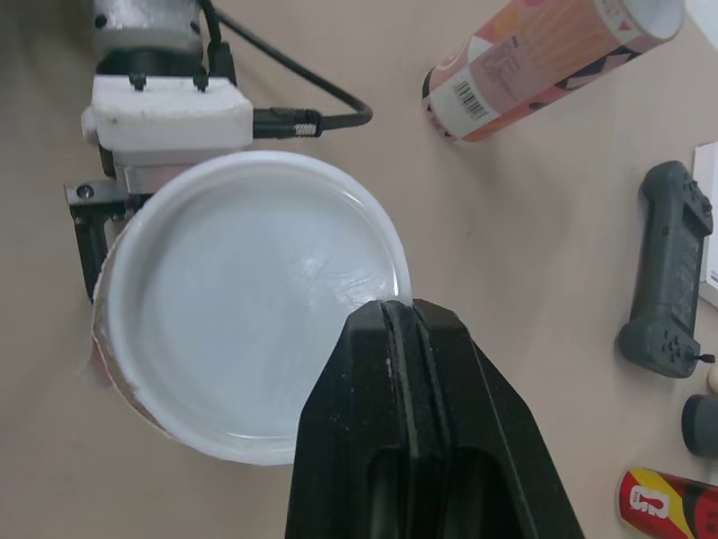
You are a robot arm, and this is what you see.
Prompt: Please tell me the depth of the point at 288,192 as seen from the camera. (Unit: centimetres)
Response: 9.8 cm

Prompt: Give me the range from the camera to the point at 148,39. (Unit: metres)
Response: 0.186 m

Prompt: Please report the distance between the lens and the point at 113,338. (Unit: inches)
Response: 3.4 in

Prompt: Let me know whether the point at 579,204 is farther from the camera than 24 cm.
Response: yep

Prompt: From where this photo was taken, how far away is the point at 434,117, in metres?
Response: 0.326 m

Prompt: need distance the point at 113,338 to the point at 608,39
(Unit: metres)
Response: 0.259 m

